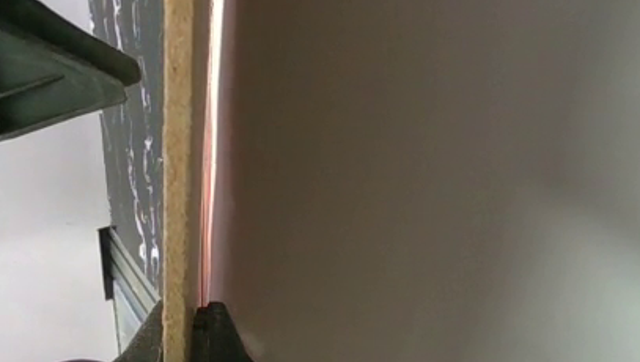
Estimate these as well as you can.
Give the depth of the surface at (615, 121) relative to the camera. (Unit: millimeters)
The depth is 186 mm.
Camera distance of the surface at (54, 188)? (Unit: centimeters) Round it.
Looks like 70 cm.
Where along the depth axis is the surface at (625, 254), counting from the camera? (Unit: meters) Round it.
0.19 m, roughly.
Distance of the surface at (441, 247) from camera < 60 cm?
Yep.
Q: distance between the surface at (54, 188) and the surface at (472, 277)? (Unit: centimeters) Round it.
Around 57 cm.
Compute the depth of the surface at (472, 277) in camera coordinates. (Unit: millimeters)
The camera is 239 mm from the surface at (472, 277).
